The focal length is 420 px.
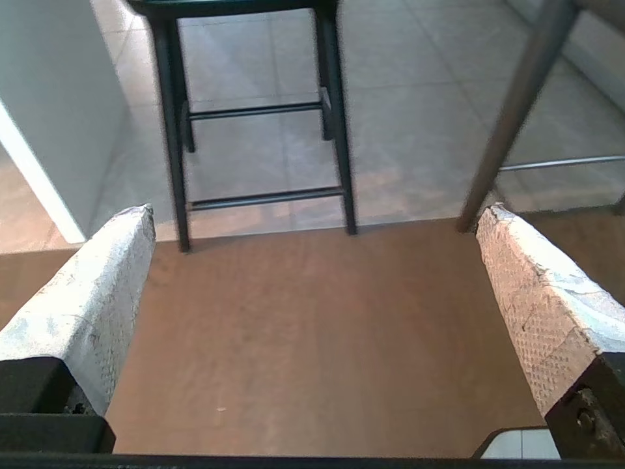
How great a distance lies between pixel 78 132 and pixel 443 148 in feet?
3.170

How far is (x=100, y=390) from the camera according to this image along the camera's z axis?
84 mm

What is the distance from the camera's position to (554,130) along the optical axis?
1.294m

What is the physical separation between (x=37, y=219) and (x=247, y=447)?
787 millimetres

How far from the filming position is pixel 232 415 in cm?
74.5

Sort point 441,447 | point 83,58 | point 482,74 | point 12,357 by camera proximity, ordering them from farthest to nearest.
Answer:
point 482,74, point 83,58, point 441,447, point 12,357

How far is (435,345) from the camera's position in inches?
33.29

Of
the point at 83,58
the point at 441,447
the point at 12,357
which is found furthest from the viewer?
the point at 83,58

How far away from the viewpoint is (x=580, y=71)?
147.6 cm

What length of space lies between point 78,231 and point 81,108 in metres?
0.310

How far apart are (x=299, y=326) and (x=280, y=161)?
525 mm

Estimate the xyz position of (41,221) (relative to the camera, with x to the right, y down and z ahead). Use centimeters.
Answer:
(-69.3, -3.5, 103.2)

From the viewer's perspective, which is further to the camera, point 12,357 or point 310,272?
point 310,272

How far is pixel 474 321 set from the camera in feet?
2.895

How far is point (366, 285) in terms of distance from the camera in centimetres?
93.3

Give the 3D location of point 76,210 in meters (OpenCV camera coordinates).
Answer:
(-0.549, -0.056, 0.945)

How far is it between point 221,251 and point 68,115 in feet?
1.551

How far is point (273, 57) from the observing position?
160.0 centimetres

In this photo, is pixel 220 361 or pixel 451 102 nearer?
pixel 220 361

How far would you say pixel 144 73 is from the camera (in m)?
1.528

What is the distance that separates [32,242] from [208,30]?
1.213 metres

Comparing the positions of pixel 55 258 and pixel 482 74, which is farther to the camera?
pixel 482 74

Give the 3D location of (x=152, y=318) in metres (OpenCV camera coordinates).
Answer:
(-0.334, 0.175, 0.861)
